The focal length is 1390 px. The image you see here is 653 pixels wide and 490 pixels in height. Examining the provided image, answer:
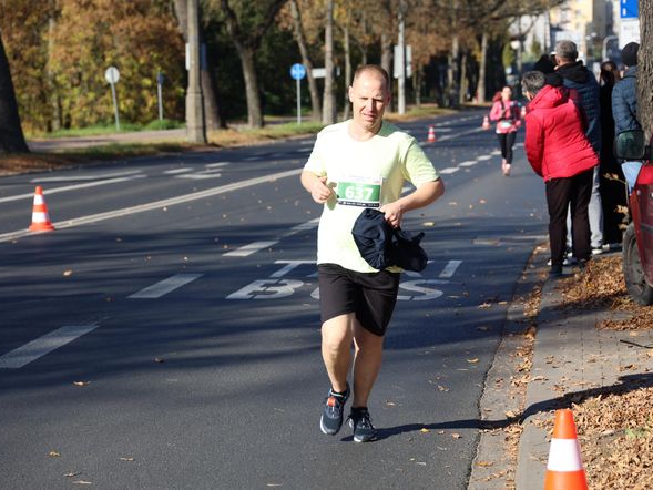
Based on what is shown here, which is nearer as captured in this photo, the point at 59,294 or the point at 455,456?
the point at 455,456

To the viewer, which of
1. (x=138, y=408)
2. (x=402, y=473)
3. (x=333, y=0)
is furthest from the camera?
(x=333, y=0)

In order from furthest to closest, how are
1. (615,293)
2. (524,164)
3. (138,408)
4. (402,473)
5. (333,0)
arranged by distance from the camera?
(333,0)
(524,164)
(615,293)
(138,408)
(402,473)

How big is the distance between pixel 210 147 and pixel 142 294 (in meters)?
29.7

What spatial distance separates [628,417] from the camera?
20.6ft

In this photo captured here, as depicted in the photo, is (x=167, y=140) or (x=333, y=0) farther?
(x=333, y=0)

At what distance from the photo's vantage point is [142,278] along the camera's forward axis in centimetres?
1253

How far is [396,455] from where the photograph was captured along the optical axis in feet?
20.8

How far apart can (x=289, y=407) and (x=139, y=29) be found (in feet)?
181

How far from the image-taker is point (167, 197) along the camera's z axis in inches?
880

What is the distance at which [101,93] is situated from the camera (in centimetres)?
6374

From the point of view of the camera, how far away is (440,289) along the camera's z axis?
460 inches

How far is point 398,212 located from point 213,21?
70117mm

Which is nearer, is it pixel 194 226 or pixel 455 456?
pixel 455 456

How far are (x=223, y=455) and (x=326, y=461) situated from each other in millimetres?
477

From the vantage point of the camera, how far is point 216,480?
5.89 metres

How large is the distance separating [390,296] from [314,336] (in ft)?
10.2

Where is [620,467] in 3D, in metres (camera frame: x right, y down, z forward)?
(1.15, 0.87, 5.45)

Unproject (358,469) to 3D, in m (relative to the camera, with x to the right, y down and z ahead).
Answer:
(0.14, 0.98, 6.08)

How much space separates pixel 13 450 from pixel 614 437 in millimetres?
2724

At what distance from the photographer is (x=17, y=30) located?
197 ft

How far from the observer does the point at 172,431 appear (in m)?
6.77

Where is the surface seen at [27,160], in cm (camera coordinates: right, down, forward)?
(-701, -199, 3264)
